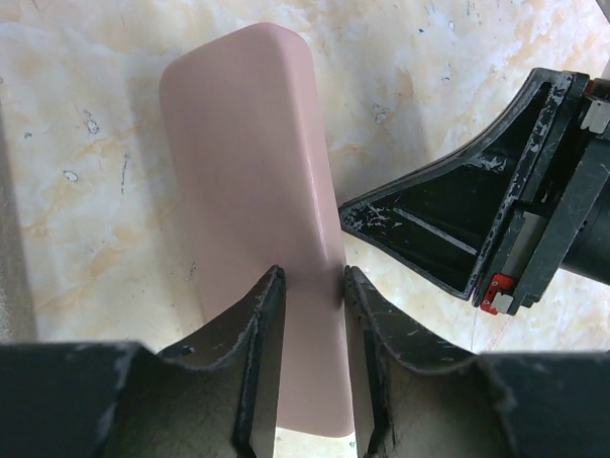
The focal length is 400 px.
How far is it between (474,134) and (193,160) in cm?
19.4

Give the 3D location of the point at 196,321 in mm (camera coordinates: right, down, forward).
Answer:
(-55, 47, 203)

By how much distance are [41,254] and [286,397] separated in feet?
0.407

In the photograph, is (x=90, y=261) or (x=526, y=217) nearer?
(x=526, y=217)

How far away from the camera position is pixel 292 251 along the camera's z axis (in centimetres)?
14.9

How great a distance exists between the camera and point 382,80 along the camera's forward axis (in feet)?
0.772

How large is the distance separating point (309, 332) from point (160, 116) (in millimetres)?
123

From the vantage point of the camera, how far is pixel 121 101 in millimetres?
182

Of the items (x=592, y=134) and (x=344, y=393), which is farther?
(x=344, y=393)

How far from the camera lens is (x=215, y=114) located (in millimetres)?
153

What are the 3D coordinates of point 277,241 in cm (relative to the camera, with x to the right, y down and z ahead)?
(-1.1, 0.5, 15.1)

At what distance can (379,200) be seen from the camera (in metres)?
0.196

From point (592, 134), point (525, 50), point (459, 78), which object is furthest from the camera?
point (525, 50)

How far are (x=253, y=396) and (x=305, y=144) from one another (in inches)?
3.44

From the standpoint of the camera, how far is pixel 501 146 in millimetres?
156

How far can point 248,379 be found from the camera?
0.074m

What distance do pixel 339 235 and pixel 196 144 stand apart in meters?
0.070

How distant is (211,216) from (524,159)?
0.420 ft

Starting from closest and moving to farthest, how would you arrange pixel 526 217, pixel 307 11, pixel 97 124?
pixel 526 217, pixel 97 124, pixel 307 11

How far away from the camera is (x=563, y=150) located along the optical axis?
144mm

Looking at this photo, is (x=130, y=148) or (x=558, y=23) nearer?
(x=130, y=148)

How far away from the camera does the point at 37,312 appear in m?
0.175

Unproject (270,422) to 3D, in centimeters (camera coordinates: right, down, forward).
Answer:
(-0.9, 4.9, 10.0)
